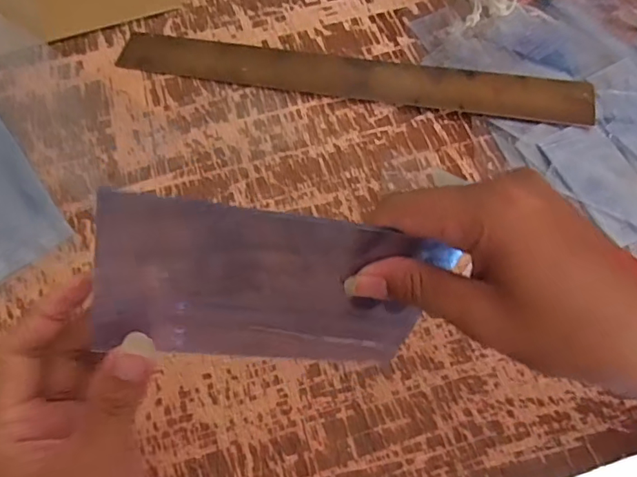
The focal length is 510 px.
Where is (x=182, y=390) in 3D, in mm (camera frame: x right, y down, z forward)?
(-94, 106, 354)

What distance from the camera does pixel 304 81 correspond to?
481mm

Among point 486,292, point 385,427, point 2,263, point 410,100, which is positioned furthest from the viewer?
point 410,100

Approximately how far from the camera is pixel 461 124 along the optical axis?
449 millimetres

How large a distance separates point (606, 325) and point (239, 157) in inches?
12.63

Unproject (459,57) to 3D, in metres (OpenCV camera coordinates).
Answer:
(0.133, -0.172, 0.482)

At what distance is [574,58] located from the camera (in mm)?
462

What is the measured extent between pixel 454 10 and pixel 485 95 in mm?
125

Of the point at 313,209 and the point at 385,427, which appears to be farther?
the point at 313,209

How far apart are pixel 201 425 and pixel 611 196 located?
353 millimetres

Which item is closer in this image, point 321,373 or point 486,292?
point 486,292

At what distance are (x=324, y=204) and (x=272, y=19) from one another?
228mm

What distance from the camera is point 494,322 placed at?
0.215 metres

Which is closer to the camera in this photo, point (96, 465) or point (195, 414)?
point (96, 465)

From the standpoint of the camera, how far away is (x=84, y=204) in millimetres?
424

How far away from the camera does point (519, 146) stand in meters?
0.430

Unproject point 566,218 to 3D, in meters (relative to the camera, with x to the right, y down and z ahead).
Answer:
(0.101, -0.008, 0.206)

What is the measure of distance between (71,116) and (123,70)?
0.068 m

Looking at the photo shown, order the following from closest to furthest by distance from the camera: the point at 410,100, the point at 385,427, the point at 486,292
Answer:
the point at 486,292 < the point at 385,427 < the point at 410,100

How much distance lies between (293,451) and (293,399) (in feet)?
0.109

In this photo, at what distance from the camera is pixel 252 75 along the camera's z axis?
19.16 inches

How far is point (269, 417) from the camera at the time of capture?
34.4 centimetres

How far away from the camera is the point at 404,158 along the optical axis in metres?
0.434
